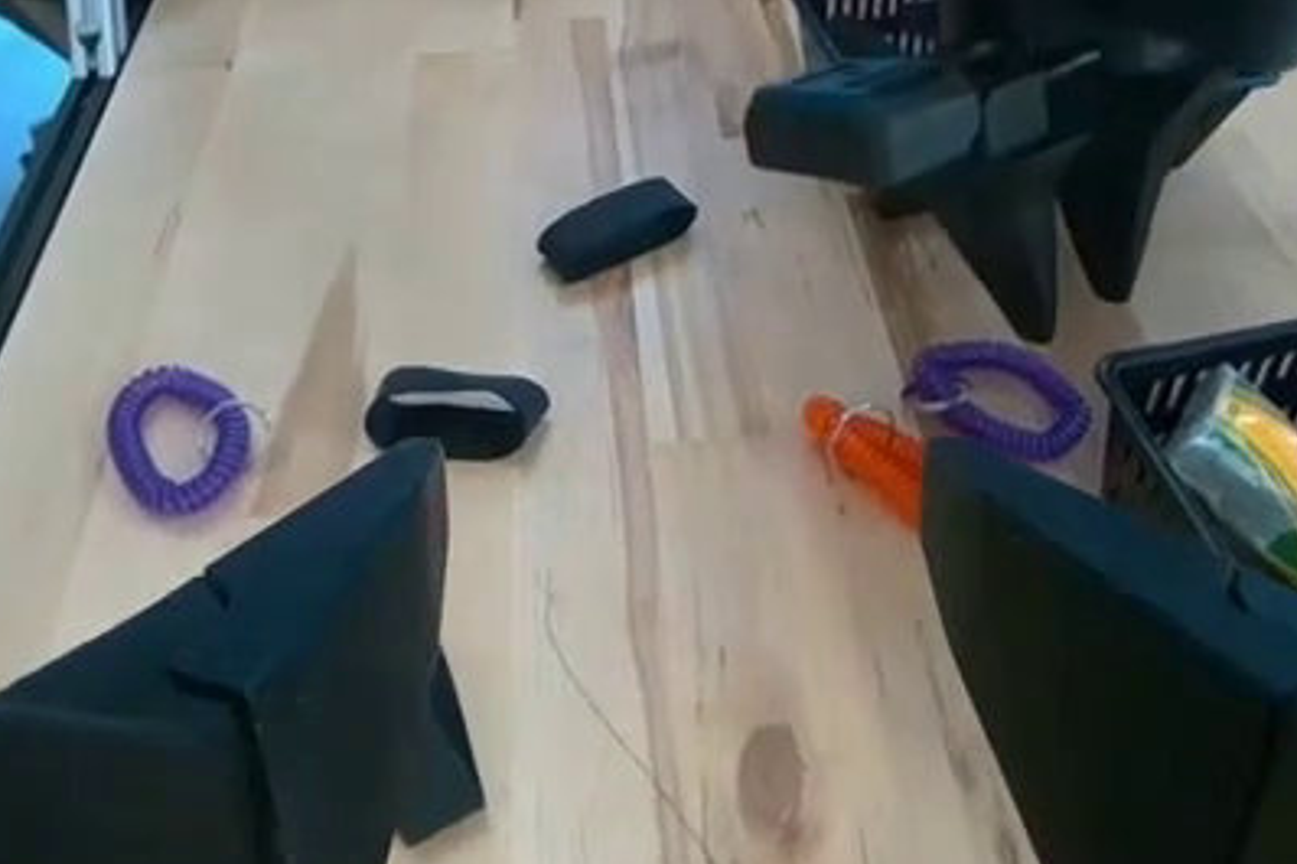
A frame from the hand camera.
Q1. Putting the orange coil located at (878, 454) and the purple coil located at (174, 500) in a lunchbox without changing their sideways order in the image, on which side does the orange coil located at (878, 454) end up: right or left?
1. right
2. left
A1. 1

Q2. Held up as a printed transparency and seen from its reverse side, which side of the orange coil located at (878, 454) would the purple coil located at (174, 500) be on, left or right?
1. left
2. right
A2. 2

